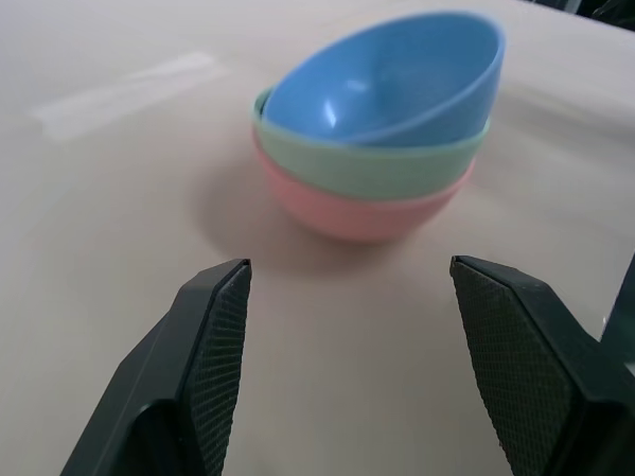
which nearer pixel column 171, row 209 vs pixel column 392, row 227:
pixel column 392, row 227
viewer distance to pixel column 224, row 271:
3.4 inches
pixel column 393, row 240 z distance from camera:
10.2 inches
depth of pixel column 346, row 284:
9.2 inches
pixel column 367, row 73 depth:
11.3 inches
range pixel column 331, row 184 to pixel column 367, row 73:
4.9 inches
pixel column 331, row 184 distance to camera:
8.0 inches
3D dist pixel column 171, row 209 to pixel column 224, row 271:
7.7 inches
